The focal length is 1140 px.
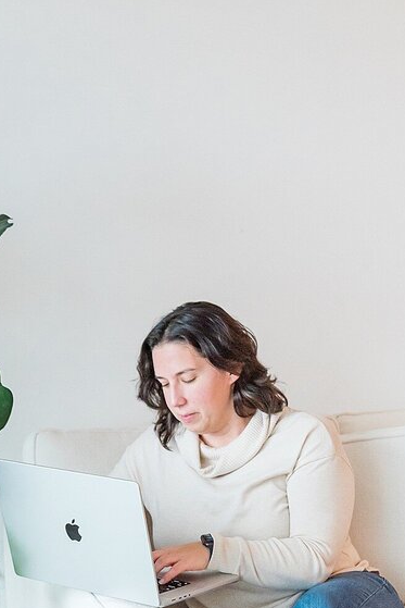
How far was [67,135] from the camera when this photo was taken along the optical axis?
2640 millimetres

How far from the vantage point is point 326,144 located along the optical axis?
2.88 meters

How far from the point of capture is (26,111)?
2.61 meters

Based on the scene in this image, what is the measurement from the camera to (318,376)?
2.85m

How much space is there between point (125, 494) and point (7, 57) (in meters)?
1.24

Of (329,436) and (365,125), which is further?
(365,125)

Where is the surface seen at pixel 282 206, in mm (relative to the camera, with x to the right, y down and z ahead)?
(198, -238, 2830)

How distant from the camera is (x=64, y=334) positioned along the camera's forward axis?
2.63 meters

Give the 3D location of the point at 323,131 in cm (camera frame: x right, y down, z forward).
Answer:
(30, -43, 288)

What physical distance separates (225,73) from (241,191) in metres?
0.28

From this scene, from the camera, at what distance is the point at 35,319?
102 inches

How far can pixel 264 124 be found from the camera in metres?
2.82

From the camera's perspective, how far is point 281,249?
283cm

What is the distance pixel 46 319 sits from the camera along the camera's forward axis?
2.61 m

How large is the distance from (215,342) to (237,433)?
0.64 feet

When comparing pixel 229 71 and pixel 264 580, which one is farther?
pixel 229 71

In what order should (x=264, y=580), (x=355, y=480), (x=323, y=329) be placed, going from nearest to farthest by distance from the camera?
(x=264, y=580) < (x=355, y=480) < (x=323, y=329)

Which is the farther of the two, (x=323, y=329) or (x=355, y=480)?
(x=323, y=329)

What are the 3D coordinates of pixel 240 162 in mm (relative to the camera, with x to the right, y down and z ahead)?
(93, -337, 2797)

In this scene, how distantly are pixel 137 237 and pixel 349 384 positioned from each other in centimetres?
66

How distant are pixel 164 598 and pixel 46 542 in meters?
0.28

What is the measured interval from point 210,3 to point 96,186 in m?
0.52

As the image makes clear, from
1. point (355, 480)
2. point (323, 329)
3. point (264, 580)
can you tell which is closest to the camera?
point (264, 580)
